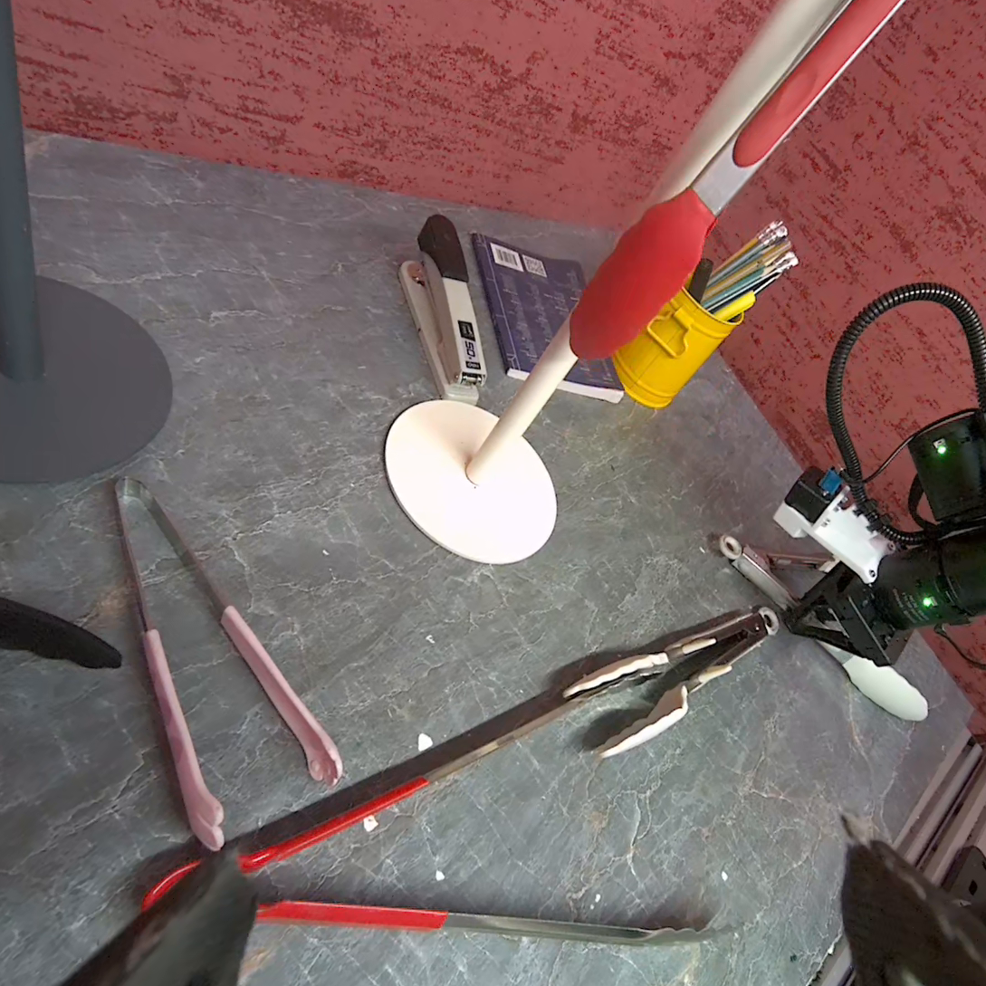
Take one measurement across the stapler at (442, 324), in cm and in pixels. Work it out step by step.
Physical size ≈ 14.4 cm
Endpoints: (424, 226), (457, 399)
Size in pixels = sqrt((457 - 424)^2 + (399 - 226)^2) = 176 px
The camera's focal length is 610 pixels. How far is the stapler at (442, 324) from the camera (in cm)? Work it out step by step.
Depth = focal length * physical size / size in pixels = 610 * 14.4 / 176 = 49.9 cm
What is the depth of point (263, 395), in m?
0.405
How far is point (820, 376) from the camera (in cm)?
77.8
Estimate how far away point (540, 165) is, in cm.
68.0
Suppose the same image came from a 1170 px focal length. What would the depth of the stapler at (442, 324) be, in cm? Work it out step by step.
Depth = focal length * physical size / size in pixels = 1170 * 14.4 / 176 = 95.7 cm
